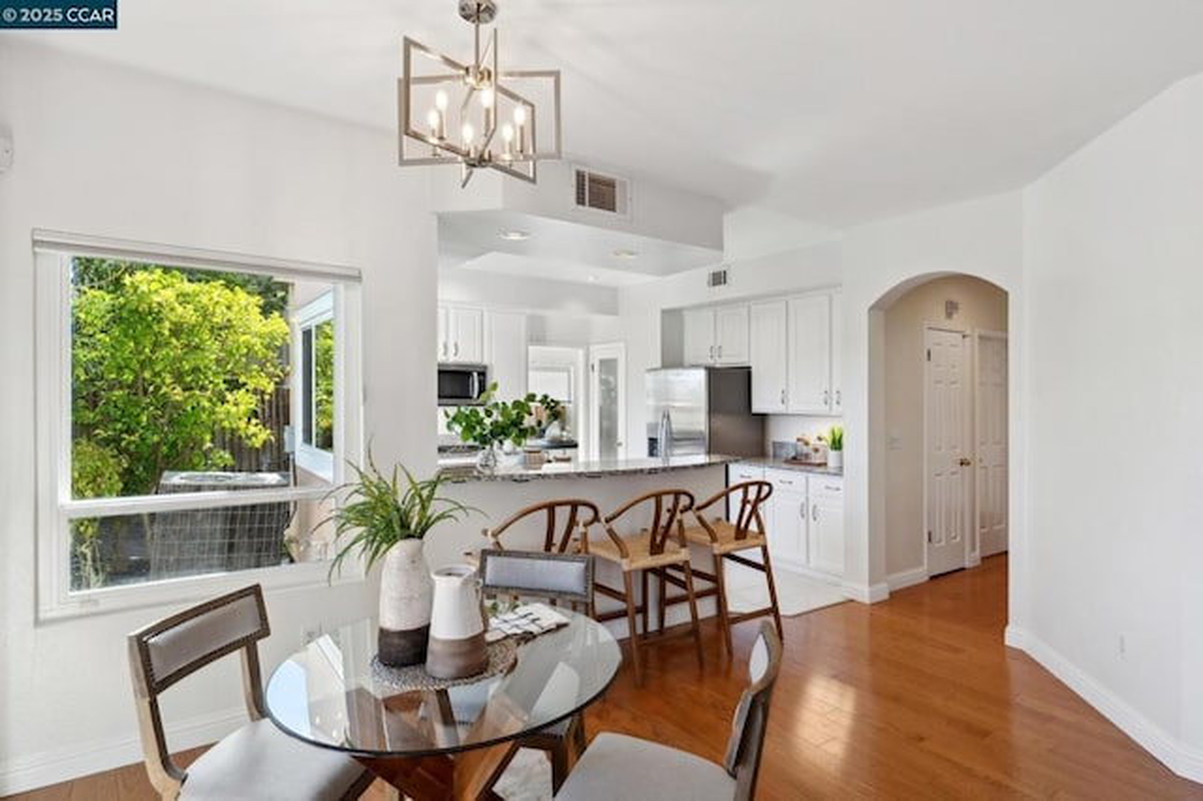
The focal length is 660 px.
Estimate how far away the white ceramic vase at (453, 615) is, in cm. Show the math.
Endpoints: (457, 564), (456, 680)
True span ≈ 28.9 cm
Span in the image = √((457 − 456)² + (680 − 564)²) = 116 px
Distance from the camera = focal length × true span / span in the image = 660 × 28.9 / 116 = 164.4 cm
